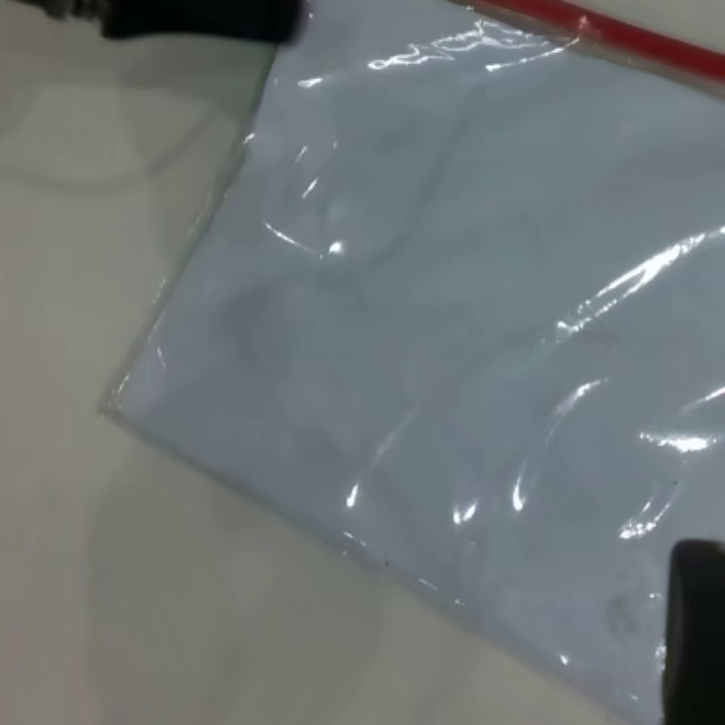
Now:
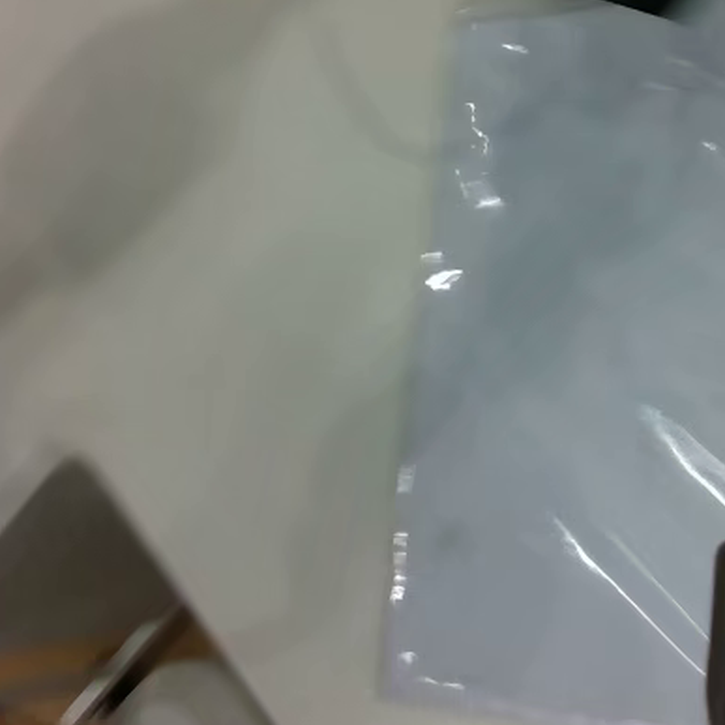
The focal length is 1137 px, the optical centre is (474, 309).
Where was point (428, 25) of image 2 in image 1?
[135, 97]
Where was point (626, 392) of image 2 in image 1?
[431, 351]
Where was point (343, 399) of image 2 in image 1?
[143, 489]
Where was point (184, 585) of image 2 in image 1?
out of view
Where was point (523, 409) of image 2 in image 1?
[334, 413]
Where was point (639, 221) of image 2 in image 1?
[391, 187]
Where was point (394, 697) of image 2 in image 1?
out of view
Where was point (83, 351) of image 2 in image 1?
out of view
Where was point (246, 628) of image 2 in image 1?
out of view
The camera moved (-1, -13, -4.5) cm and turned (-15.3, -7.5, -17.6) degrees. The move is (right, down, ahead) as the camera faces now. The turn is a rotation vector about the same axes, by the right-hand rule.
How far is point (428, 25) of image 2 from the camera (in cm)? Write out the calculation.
Same point in image 1: (135, 97)
Lens distortion: small
With the camera's turn undone = (135, 97) rotated by (15.3, 7.5, 17.6) degrees = (398, -307)
Shift in y = -307 - 25 = -332 px
Pixels from centre = -307 - 309 = -616 px
Depth = (focal length * move down - pixels from centre * move ahead) / shift = (1137 * (-13) - (-616) * (-4.5)) / (-332) = (-14781 - 2772) / (-332) = -17553 / (-332) = 52.9 cm
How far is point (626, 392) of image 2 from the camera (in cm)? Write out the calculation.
Same point in image 1: (431, 351)
Lens distortion: small
With the camera's turn undone = (431, 351) rotated by (15.3, 7.5, 17.6) degrees = (616, 54)
Shift in y = 54 - 392 = -338 px
Pixels from centre = 54 - 309 = -255 px
Depth = (focal length * move down - pixels from centre * move ahead) / shift = (1137 * (-13) - (-255) * (-4.5)) / (-338) = (-14781 - 1147.5) / (-338) = -15928.5 / (-338) = 47.1 cm
